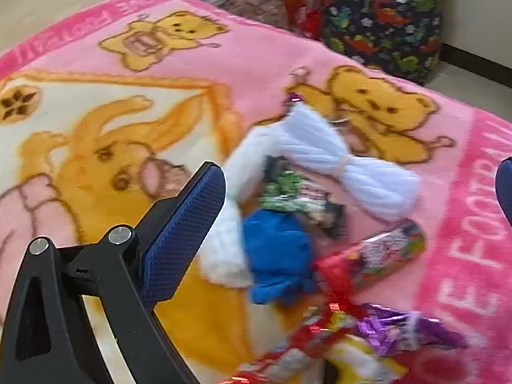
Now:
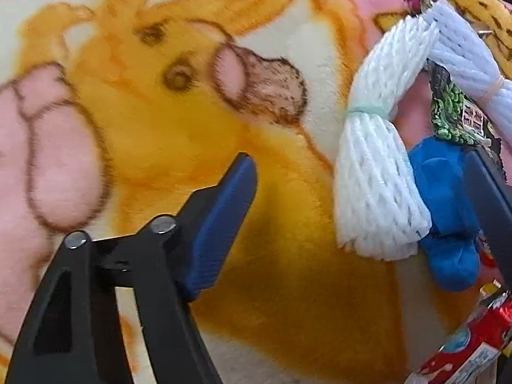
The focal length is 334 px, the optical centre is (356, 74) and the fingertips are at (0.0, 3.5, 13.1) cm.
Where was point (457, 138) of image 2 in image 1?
[279, 208]
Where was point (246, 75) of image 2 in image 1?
[161, 178]
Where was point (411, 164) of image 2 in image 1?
[244, 227]
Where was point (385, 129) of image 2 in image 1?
[228, 206]
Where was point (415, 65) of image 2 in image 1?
[254, 161]
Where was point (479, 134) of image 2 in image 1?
[315, 203]
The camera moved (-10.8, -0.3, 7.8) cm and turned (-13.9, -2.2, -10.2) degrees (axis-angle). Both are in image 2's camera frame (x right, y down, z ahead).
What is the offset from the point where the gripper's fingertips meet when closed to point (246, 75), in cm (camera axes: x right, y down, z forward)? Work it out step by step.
In image 1: (161, 178)
Lens distortion: too large to triangulate
Depth: about 19.3 cm
Right of the camera: about -6.6 cm
Down from the camera: about 0.1 cm
From the fingertips = (right, down, depth) - fingertips = (-6.6, 0.1, 19.3) - (0.0, 3.5, 13.1) = (-6.6, -3.4, 6.2) cm
Between the fingers? no
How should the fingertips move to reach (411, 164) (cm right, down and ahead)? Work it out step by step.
In image 1: (244, 227)
Lens distortion: too large to triangulate
Depth: about 14.8 cm
Right of the camera: about 2.6 cm
Down from the camera: about 4.1 cm
From the fingertips = (right, down, depth) - fingertips = (2.6, 4.1, 14.8) - (0.0, 3.5, 13.1) = (2.6, 0.6, 1.7) cm
Between the fingers? maybe
